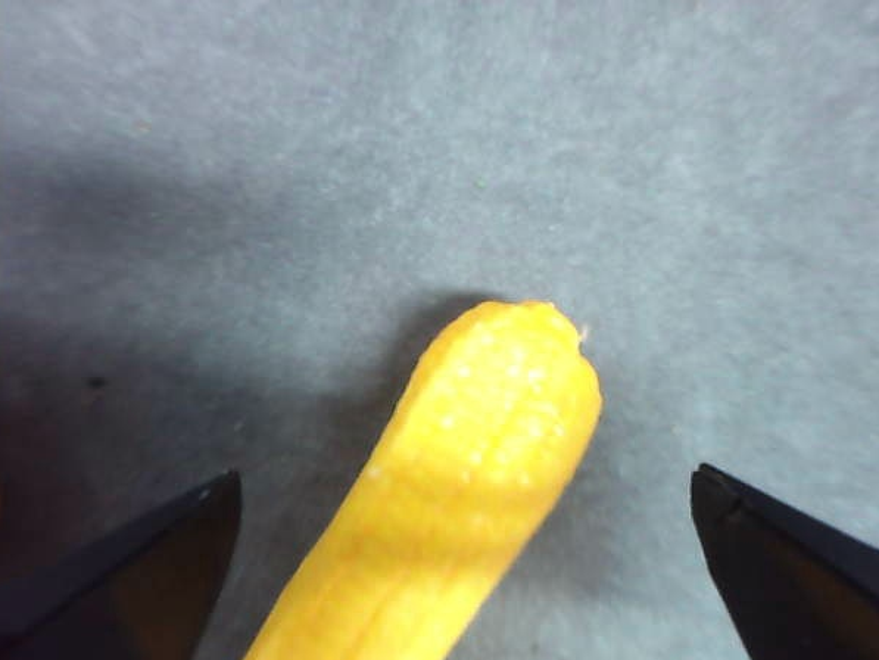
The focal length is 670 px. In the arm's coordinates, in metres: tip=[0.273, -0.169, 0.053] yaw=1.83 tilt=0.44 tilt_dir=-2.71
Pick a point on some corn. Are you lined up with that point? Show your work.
Corn: pixel (445, 532)
Going straight down, the gripper lands at: (469, 488)
Gap right in the image ≈ -0.005 m
Gap up in the image ≈ -0.009 m
Image right, in the arm's axes = (cos(yaw), sin(yaw)) = (cos(1.83), sin(1.83)) = (-0.256, 0.967)
Image up, in the arm's axes = (-sin(yaw), cos(yaw)) = (-0.967, -0.256)
Move = gap right × image right + gap up × image up = -0.005 × (-0.256, 0.967) + (-0.009) × (-0.967, -0.256) = (0.010, -0.003) m
Target = tip + move = (0.273, -0.169) + (0.010, -0.003) = (0.283, -0.172) m
Length of the move = √(0.010² + (-0.003)²) = 0.010 m
Lined up (within 0.02 m)? 0.010 < 0.02, so yes
